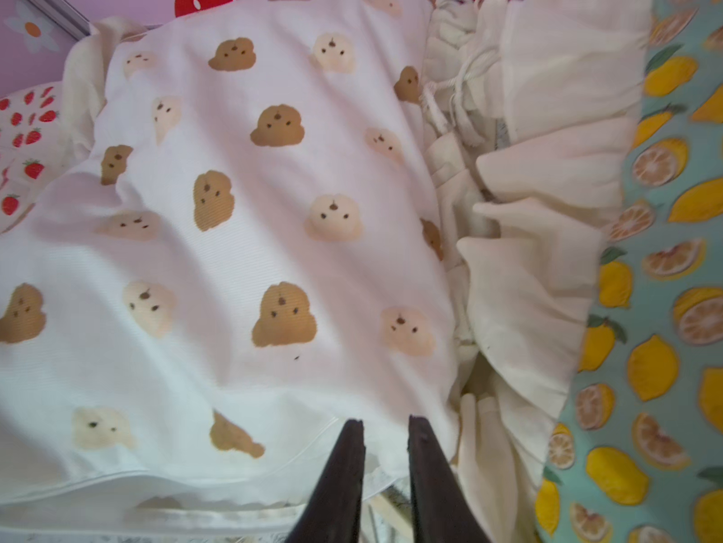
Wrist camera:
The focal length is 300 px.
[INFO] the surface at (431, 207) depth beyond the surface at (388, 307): 4.5 cm
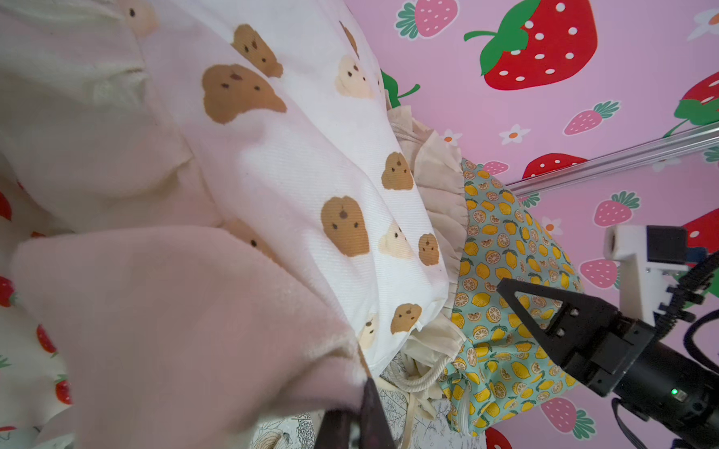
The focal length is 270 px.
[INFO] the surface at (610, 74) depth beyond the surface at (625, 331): 29.3 cm
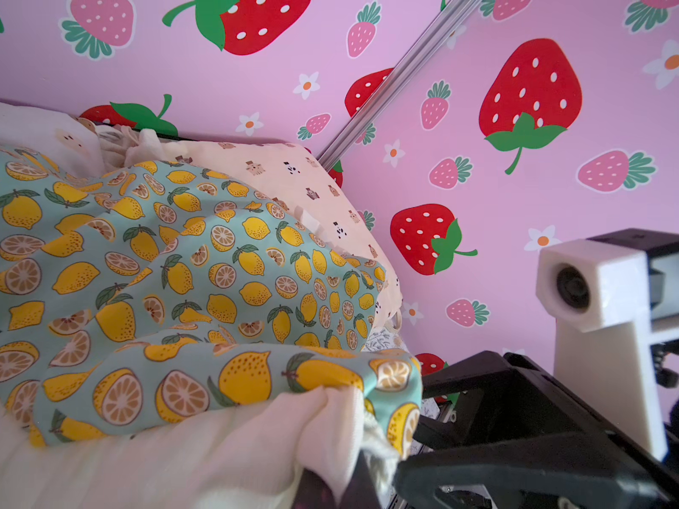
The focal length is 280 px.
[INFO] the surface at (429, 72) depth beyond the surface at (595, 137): 15.7 cm
